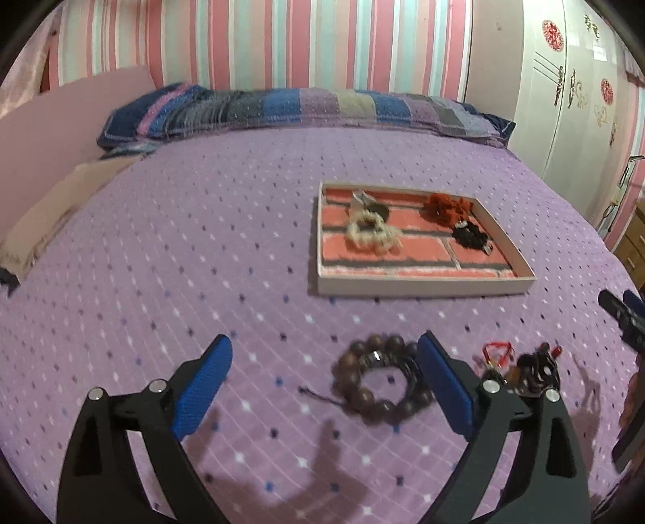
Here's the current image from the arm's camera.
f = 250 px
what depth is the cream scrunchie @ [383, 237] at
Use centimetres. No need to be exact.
34 cm.

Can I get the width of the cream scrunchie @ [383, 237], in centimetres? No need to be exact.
8 cm.

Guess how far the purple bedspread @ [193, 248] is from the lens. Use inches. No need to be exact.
14 in.

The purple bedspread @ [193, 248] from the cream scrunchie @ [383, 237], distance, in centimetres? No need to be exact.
29 cm.

